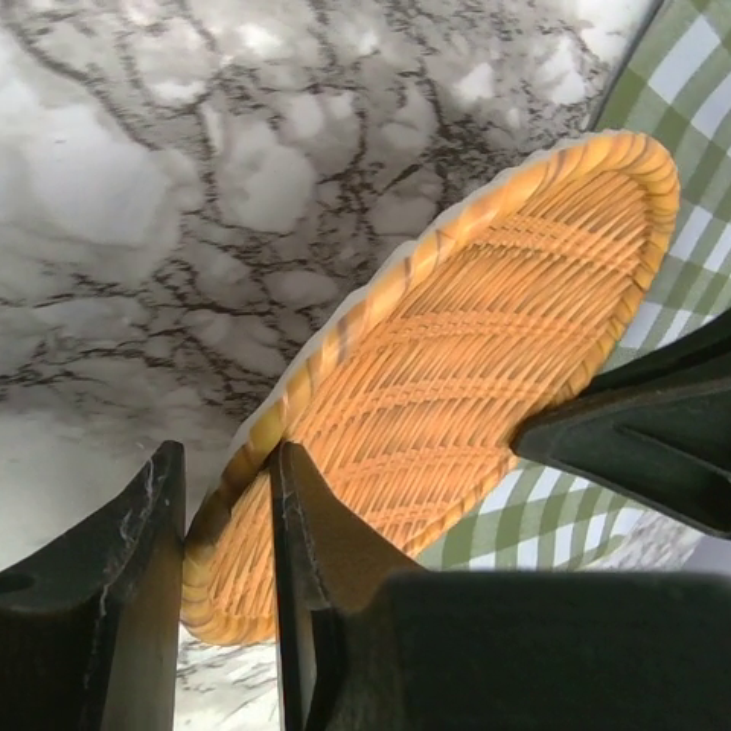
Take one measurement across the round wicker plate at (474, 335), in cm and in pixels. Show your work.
Actual size ≈ 16.8 cm
Edges: (201, 638), (649, 138)
Apparent size = √((649 − 201)² + (638 − 138)²) = 671 px
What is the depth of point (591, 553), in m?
0.448
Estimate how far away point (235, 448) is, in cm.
14.0
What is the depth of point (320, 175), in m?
0.165
